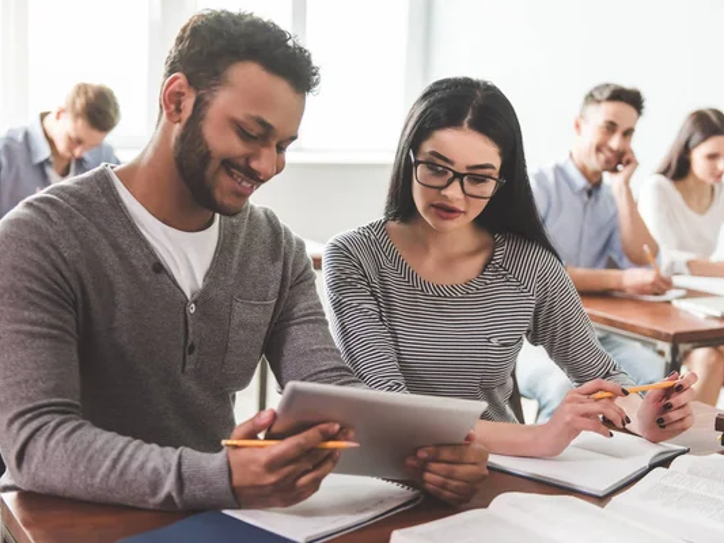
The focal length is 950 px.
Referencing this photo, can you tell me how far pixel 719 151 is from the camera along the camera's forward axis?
141 inches

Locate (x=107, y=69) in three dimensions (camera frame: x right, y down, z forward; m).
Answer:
(-1.23, -0.97, 4.61)

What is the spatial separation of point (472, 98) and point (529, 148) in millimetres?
3258

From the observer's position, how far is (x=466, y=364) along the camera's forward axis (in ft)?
5.80

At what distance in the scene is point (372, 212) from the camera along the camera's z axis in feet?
17.2

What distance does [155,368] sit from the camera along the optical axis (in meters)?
1.36

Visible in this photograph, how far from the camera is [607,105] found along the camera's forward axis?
320 centimetres

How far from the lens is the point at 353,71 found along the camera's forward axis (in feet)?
17.9

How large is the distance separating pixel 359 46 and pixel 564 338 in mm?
3869

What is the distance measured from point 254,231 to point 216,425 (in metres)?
0.31

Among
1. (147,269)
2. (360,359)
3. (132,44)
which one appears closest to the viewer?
(147,269)

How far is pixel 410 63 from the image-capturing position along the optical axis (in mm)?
5530

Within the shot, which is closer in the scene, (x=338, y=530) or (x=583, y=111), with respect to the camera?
(x=338, y=530)

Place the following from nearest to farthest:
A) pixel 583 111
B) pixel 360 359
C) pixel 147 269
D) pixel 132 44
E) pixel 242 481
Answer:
pixel 242 481 → pixel 147 269 → pixel 360 359 → pixel 583 111 → pixel 132 44

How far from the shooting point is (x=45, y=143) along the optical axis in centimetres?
361

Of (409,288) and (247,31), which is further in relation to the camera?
(409,288)

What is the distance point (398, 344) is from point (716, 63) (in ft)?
9.30

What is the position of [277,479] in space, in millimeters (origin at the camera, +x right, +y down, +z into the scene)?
(-95, 234, 1070)

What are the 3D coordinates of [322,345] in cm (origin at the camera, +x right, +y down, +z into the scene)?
(-6, 12, 152)

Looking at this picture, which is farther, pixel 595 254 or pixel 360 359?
pixel 595 254

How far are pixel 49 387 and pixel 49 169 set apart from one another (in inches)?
104

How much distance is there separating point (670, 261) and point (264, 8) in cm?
265

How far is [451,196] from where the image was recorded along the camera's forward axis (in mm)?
1715
